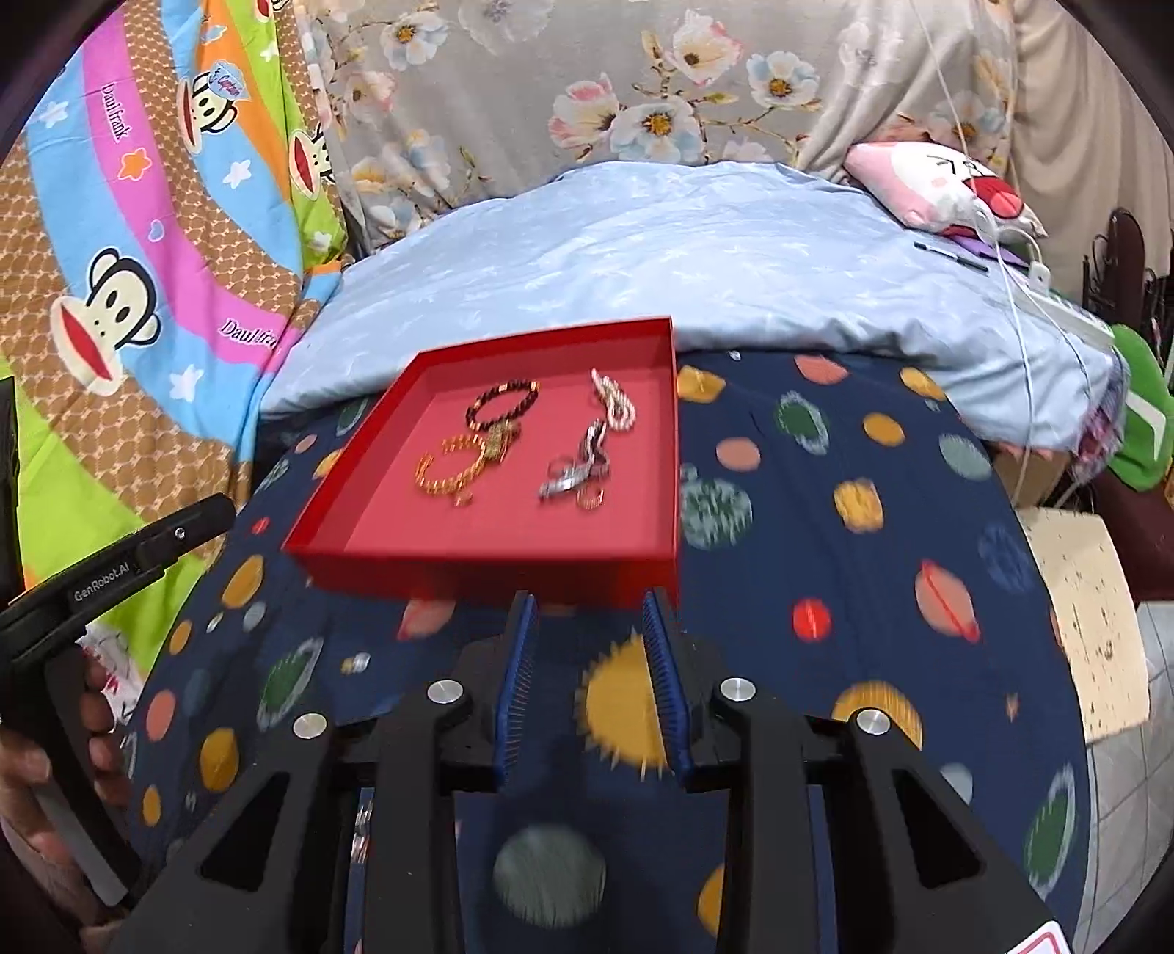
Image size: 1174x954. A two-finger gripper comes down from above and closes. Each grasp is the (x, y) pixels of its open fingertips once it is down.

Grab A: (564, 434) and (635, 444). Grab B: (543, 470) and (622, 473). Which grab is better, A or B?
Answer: A

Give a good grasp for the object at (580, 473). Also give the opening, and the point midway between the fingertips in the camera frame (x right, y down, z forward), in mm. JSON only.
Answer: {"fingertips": [[576, 436], [634, 440]], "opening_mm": 44, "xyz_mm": [11, -41, 328]}

